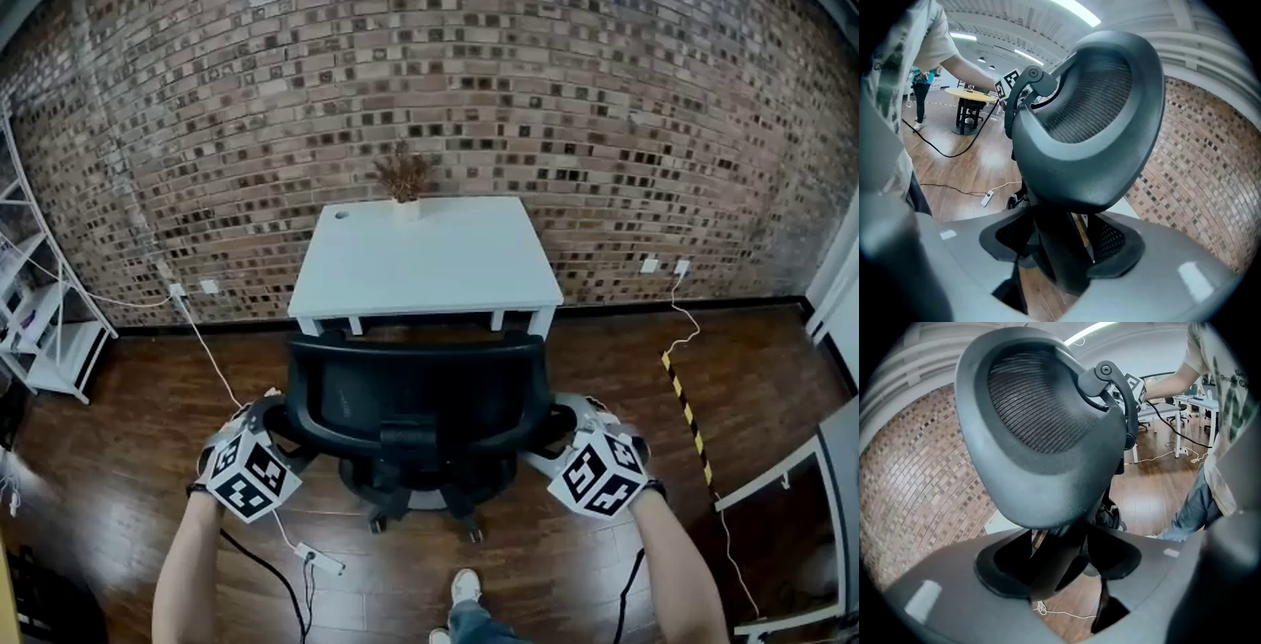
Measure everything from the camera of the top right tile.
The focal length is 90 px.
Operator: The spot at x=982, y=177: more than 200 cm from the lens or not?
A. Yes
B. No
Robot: B.
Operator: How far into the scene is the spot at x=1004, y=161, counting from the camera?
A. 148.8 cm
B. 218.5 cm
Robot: A.
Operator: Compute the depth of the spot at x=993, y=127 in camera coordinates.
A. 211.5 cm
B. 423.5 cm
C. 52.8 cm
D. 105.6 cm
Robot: A.
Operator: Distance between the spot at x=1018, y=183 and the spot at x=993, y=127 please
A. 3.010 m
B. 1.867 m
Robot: B.
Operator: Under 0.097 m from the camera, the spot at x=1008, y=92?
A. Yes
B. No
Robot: B.
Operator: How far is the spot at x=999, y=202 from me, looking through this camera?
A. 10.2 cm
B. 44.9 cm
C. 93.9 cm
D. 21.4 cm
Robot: C.
